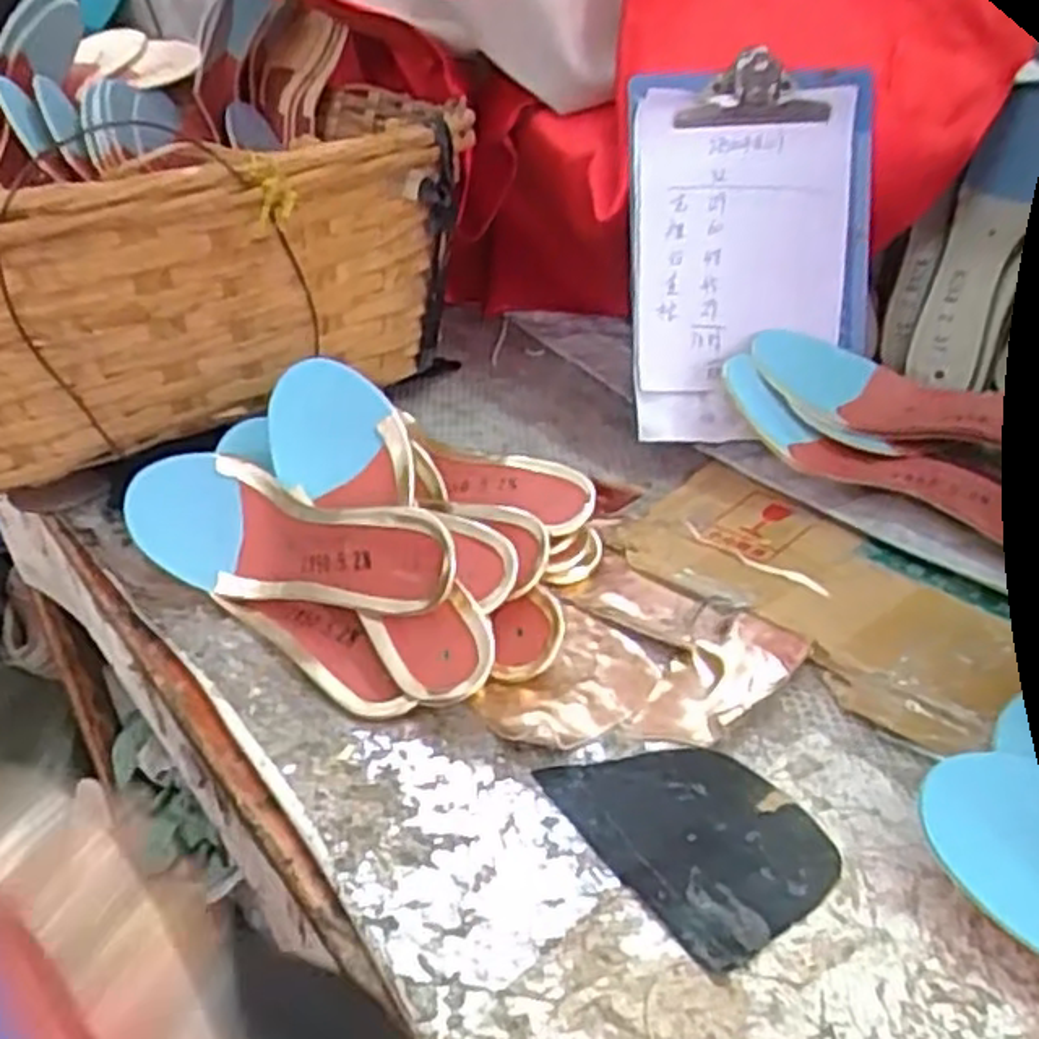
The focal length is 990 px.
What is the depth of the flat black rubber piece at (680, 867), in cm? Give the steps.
Opposite edges: (547, 767), (737, 968)
Physical span: about 11.0 cm
Span in pixels = sqrt((737 - 547)^2 + (968 - 767)^2) = 277 px
Distance = focal length * physical span / span in pixels = 990 * 11.0 / 277 = 39.3 cm
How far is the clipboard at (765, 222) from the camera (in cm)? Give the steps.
Opposite edges: (750, 49), (750, 441)
Physical span: about 22.8 cm
Span in pixels = 441 - 49 = 392 px
Distance = focal length * physical span / span in pixels = 990 * 22.8 / 392 = 57.6 cm
